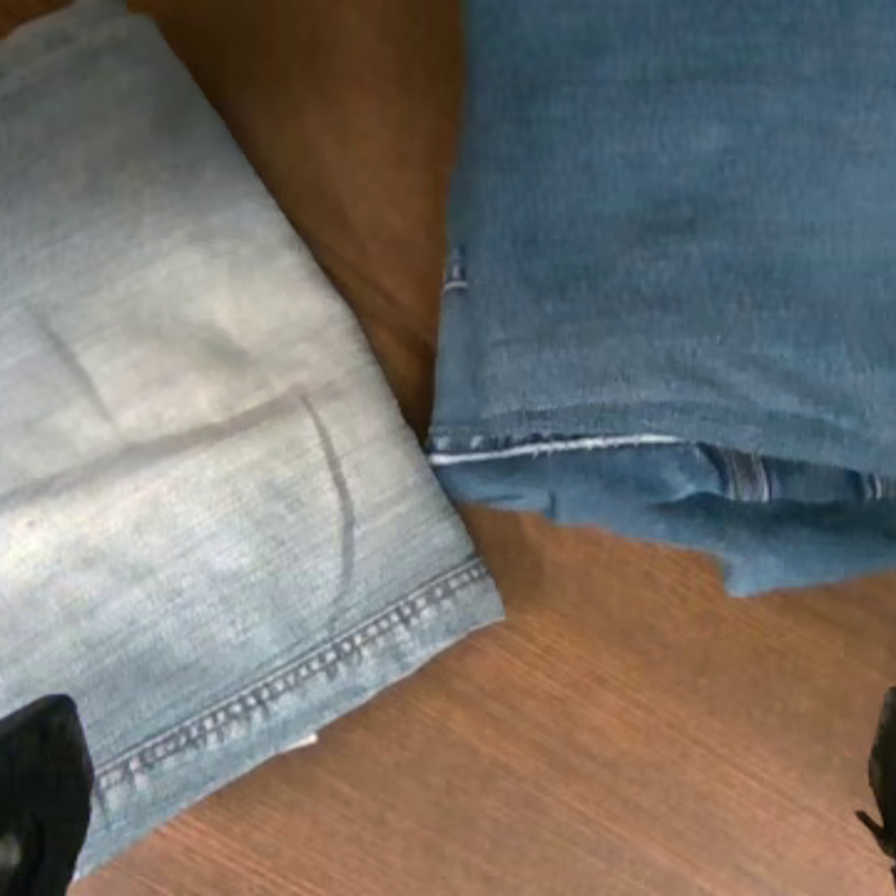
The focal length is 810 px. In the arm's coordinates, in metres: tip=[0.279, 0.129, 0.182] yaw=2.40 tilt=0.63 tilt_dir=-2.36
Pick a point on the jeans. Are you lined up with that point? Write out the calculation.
Jeans: pixel (168, 546)
Going straight down, the gripper lands at: (464, 642)
Offset right in the picture ≈ -0.091 m
Offset up in the picture ≈ 0.031 m
Picture right, in the arm's axes = (cos(yaw), sin(yaw)) = (cos(2.40), sin(2.40)) = (-0.737, 0.675)
Picture up, in the arm's axes = (-sin(yaw), cos(yaw)) = (-0.675, -0.737)
Move = offset right × picture right + offset up × picture up = -0.091 × (-0.737, 0.675) + 0.031 × (-0.675, -0.737) = (0.046, -0.084) m
Goal = tip + move = (0.279, 0.129) + (0.046, -0.084) = (0.325, 0.045) m
Length of the move = √(0.046² + (-0.084)²) = 0.096 m
Lined up (within 0.02 m)? 0.096 ≥ 0.02, so no
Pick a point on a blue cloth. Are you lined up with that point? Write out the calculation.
Blue cloth: pixel (730, 387)
Going straight down, the gripper lands at: (464, 642)
Offset right in the picture ≈ 0.078 m
Offset up in the picture ≈ 0.078 m
Picture right, in the arm's axes = (cos(yaw), sin(yaw)) = (cos(2.40), sin(2.40)) = (-0.737, 0.675)
Picture up, in the arm's axes = (-sin(yaw), cos(yaw)) = (-0.675, -0.737)
Move = offset right × picture right + offset up × picture up = 0.078 × (-0.737, 0.675) + 0.078 × (-0.675, -0.737) = (-0.110, -0.005) m
Goal = tip + move = (0.279, 0.129) + (-0.110, -0.005) = (0.169, 0.124) m
Length of the move = √((-0.110)² + (-0.005)²) = 0.110 m
Lined up (within 0.02 m)? 0.110 ≥ 0.02, so no
